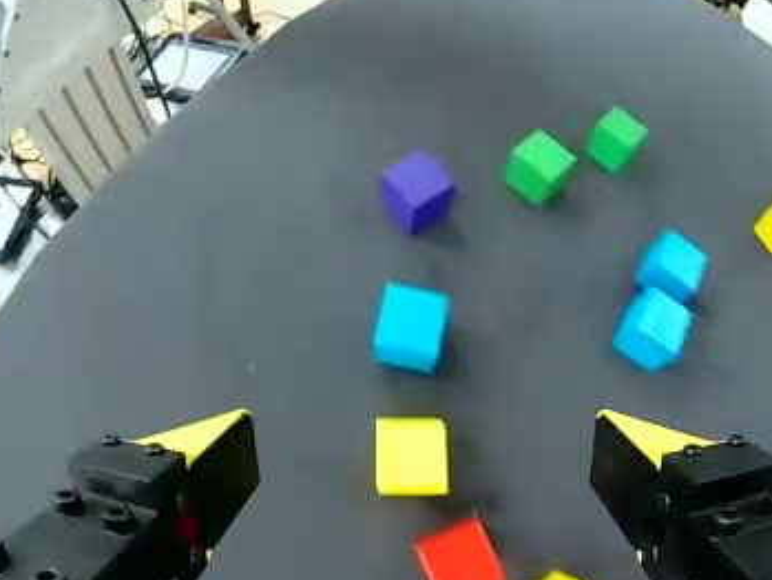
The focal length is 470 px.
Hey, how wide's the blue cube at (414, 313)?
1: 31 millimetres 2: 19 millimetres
1
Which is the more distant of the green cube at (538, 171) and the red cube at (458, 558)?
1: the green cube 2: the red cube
1
